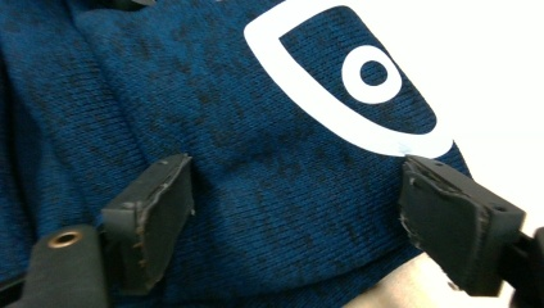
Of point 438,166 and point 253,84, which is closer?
point 438,166

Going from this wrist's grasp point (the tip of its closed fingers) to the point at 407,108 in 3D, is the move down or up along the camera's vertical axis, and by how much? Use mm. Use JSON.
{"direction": "up", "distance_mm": 24}

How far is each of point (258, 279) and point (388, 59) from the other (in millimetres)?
104

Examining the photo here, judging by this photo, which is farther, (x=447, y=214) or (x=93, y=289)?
(x=447, y=214)

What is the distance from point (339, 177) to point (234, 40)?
7.8 centimetres

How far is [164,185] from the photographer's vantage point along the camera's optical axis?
0.238 feet

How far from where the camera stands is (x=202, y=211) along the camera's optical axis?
0.10 metres

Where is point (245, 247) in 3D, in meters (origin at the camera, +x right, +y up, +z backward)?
(-0.008, -0.030, -0.090)

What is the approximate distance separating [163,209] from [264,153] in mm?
47

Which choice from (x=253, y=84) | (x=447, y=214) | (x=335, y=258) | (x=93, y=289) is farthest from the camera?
(x=253, y=84)

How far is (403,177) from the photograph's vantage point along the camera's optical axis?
9.1cm

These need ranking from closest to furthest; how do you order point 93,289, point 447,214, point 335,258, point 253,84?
point 93,289, point 447,214, point 335,258, point 253,84

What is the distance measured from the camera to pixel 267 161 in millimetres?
102

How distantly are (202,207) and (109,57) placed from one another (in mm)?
69

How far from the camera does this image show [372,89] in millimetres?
116

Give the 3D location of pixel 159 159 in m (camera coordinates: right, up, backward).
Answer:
(-0.039, -0.002, -0.096)

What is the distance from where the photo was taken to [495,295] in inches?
2.60

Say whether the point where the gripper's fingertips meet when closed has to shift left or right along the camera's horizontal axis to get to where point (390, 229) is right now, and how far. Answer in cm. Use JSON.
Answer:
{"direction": "right", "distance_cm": 3.3}

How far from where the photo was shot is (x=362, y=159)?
98mm

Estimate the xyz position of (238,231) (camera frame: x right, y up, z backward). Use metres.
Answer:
(-0.011, -0.025, -0.091)

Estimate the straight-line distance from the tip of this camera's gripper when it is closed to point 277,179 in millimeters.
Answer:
17

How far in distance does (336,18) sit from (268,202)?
91 mm

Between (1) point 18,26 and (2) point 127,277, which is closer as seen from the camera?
(2) point 127,277

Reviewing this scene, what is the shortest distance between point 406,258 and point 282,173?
61 millimetres

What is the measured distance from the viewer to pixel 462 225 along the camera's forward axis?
0.218ft

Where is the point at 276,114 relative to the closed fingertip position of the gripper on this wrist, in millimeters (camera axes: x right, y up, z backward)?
(-7, 23, -5)

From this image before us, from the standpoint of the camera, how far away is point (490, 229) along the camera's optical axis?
0.06m
